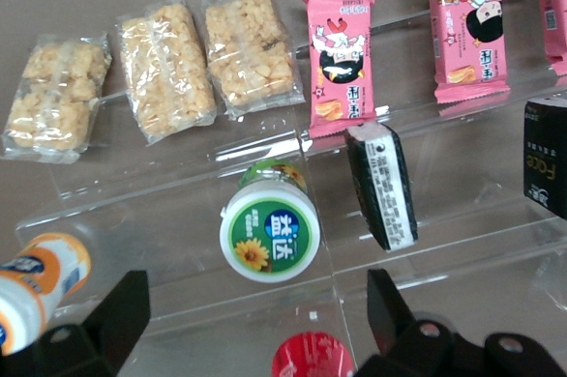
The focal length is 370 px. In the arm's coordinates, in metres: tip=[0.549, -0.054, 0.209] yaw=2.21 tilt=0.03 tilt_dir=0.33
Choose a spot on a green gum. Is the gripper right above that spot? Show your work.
Green gum: at (268, 224)
Going straight down, the gripper lands at: (268, 230)
Gap right in the picture: about 0.000 m
Gap up in the picture: about 0.004 m
Picture right, in the arm's axes = (cos(yaw), sin(yaw)) = (cos(2.21), sin(2.21)) = (-0.597, 0.803)
Picture up, in the arm's axes = (-sin(yaw), cos(yaw)) = (-0.803, -0.597)
Move = gap right * picture right + gap up * picture up = 0.000 * (-0.597, 0.803) + 0.004 * (-0.803, -0.597) = (-0.003, -0.002) m
Goal = tip + move = (0.549, -0.054) + (-0.003, -0.002) = (0.546, -0.056) m
Distance to move = sqrt((-0.003)^2 + (-0.002)^2) = 0.004 m
Lined up (within 0.02 m)? 0.004 < 0.02, so yes
